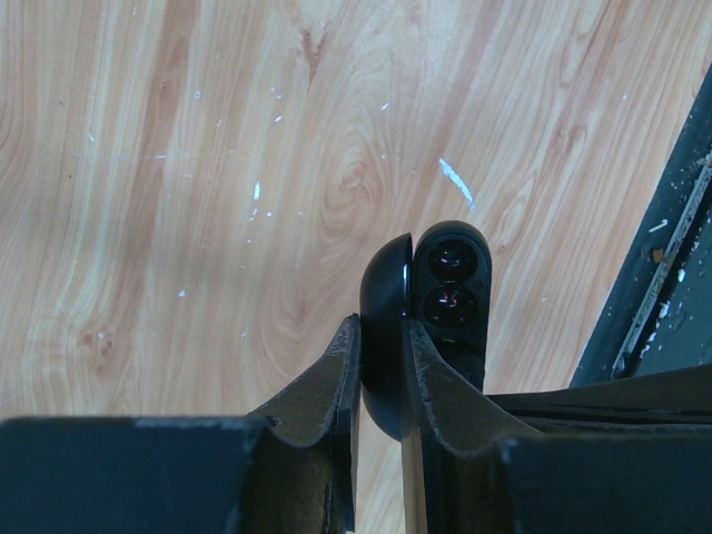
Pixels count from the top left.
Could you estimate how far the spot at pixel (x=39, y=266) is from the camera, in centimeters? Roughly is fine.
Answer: Around 26 centimeters.
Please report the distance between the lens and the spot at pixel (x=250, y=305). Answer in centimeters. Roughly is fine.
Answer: Around 27 centimeters.
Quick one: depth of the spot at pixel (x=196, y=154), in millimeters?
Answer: Around 249 millimeters.
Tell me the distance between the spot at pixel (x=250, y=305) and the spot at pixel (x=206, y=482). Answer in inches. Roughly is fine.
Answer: Around 10 inches.
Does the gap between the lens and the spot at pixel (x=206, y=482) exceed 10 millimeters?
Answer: Yes.
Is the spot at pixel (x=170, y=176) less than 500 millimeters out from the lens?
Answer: Yes.
